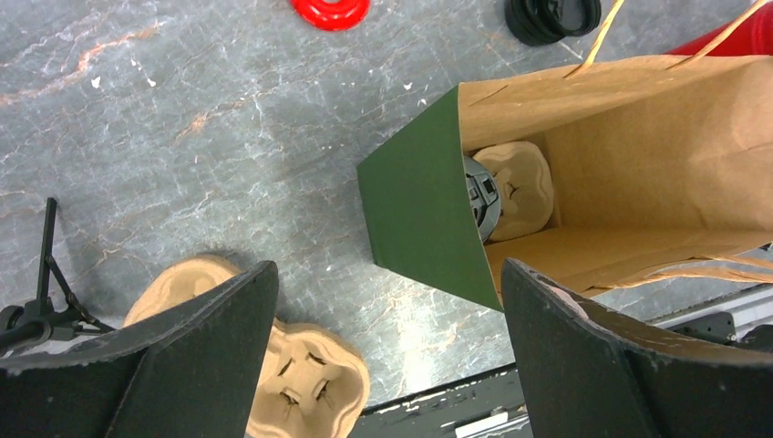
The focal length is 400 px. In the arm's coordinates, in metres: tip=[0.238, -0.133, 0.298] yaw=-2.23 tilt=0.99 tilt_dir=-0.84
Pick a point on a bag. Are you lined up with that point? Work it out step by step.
Bag: pixel (648, 127)
Going straight down, the gripper lands at: (318, 257)
Error right in the image ≈ 0.246 m
Error up in the image ≈ 0.106 m
Image right, in the arm's axes = (cos(yaw), sin(yaw)) = (cos(-2.23), sin(-2.23)) = (-0.612, -0.790)
Image up, in the arm's axes = (-sin(yaw), cos(yaw)) = (0.790, -0.612)
Move = error right × image right + error up × image up = 0.246 × (-0.612, -0.790) + 0.106 × (0.790, -0.612) = (-0.067, -0.259) m
New position = tip + move = (0.238, -0.133) + (-0.067, -0.259) = (0.171, -0.392) m
Distance to move = √((-0.067)² + (-0.259)²) = 0.268 m
Lined up (within 0.02 m)? 0.268 ≥ 0.02, so no
